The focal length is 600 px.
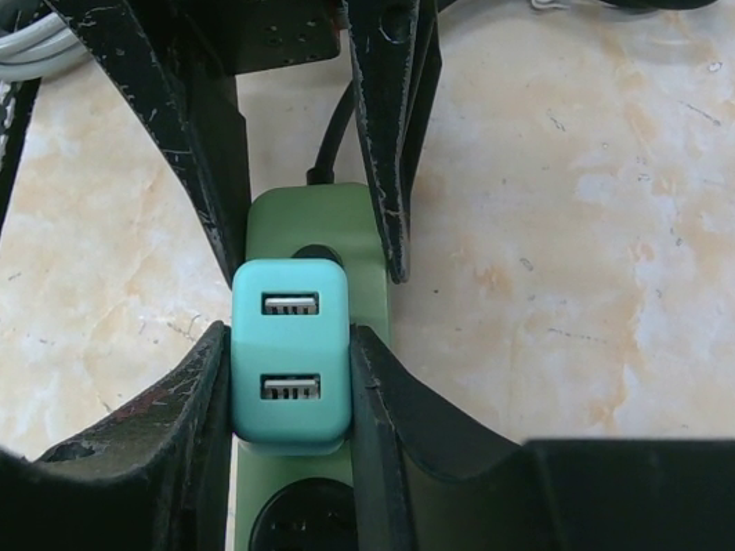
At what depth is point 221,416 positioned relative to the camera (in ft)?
0.349

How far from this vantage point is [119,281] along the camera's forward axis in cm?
23.9

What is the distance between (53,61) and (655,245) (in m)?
0.261

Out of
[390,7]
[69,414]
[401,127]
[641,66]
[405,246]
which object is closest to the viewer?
[390,7]

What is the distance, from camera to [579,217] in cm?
24.1

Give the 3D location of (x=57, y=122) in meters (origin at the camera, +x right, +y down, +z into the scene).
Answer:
(-0.139, -0.069, 0.254)

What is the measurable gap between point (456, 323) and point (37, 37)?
20.8 cm

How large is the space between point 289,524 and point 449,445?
0.091 meters

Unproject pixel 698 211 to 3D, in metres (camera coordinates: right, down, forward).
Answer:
(0.127, -0.025, 0.241)

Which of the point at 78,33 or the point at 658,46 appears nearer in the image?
the point at 78,33

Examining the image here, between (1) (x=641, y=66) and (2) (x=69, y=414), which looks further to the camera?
(1) (x=641, y=66)

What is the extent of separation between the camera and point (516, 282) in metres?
0.236

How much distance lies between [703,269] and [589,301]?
4.5 cm

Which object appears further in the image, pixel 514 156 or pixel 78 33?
pixel 514 156

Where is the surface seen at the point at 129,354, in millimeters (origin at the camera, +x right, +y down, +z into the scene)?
(-95, 32, 232)

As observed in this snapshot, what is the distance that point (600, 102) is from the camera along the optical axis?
0.824 feet

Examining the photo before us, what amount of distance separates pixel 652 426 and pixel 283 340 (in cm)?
16.0

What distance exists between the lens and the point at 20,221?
0.803 ft

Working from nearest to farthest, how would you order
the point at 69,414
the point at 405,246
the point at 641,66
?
1. the point at 405,246
2. the point at 69,414
3. the point at 641,66

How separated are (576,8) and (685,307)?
0.133 metres

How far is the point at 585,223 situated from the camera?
24.0 centimetres

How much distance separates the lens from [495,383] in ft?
0.748

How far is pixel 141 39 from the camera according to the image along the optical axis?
0.142 metres
